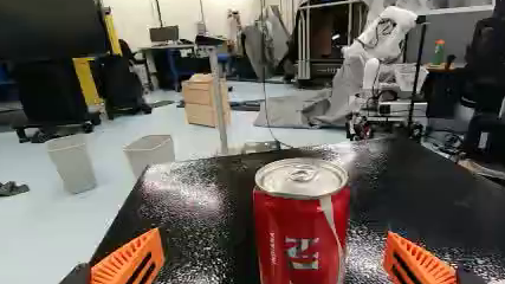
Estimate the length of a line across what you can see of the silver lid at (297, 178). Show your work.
Real span ~ 5.1 cm
Edges: (256, 178), (347, 178)
Span in the image = 347 - 256 = 91 px
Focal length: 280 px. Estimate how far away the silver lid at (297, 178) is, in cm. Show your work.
Distance from the camera = focal length * real span / span in the image = 280 * 5.1 / 91 = 15.7 cm
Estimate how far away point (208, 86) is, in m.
3.171
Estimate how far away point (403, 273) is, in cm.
16.1
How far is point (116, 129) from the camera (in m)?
3.881
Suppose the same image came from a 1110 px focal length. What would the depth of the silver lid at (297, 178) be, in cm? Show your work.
Distance from the camera = focal length * real span / span in the image = 1110 * 5.1 / 91 = 62.2 cm
